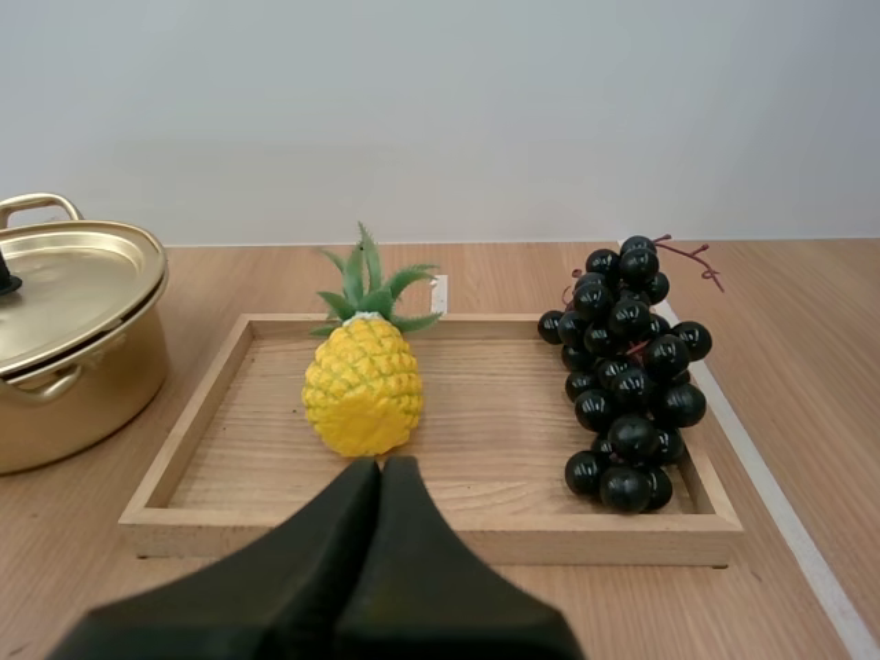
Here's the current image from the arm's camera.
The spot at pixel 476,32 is 168mm above the table.
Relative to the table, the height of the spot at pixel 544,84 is 132mm.
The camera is 218mm above the table.
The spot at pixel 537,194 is 44mm above the table.
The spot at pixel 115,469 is 0mm above the table.
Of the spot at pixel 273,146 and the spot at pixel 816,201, the spot at pixel 273,146 is higher.
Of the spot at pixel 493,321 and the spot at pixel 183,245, the spot at pixel 183,245 is lower.
